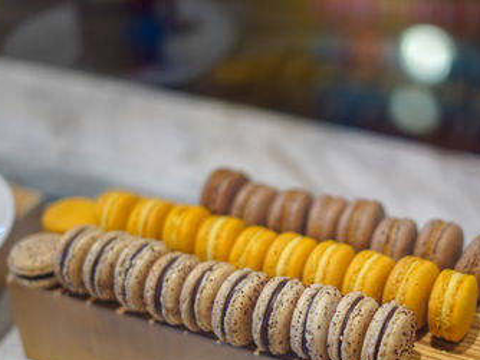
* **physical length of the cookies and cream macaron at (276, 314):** 2 inches
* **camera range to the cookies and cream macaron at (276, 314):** 30 inches
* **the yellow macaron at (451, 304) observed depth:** 30 inches
